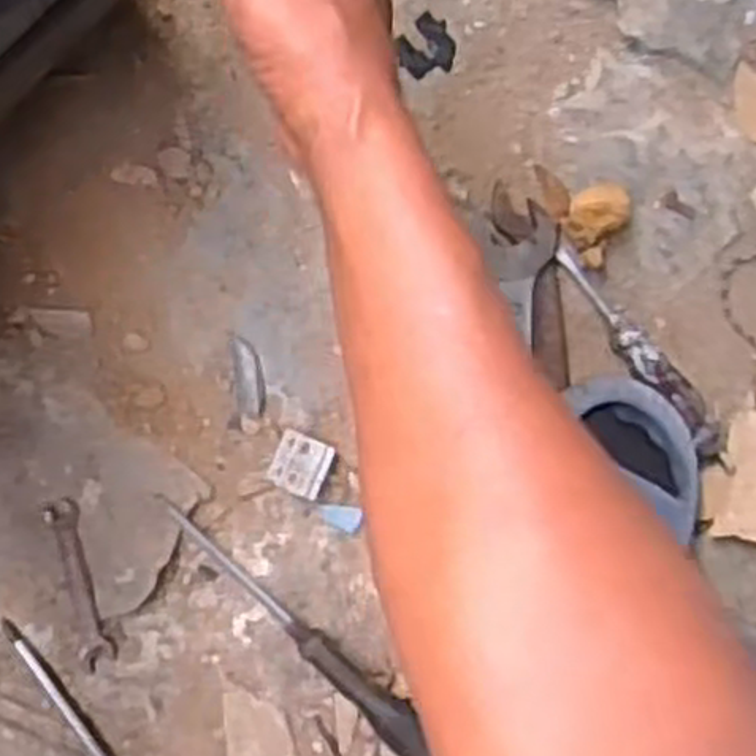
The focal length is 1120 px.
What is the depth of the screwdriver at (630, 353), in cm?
73.1
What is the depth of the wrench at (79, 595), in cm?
66.4
